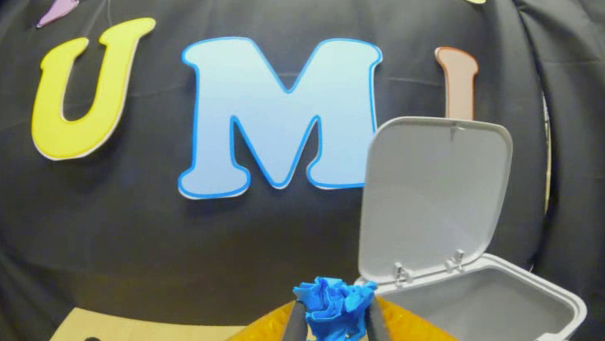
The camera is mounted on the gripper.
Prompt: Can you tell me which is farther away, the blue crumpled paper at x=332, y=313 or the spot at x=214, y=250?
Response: spot at x=214, y=250

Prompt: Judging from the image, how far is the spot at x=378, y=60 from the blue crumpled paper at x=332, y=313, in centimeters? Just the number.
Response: 52.1

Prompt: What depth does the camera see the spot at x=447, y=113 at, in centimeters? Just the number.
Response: 51.9

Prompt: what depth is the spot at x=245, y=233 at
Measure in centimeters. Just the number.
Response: 46.9

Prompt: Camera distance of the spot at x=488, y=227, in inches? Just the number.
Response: 11.0

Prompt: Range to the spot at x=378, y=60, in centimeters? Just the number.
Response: 48.4

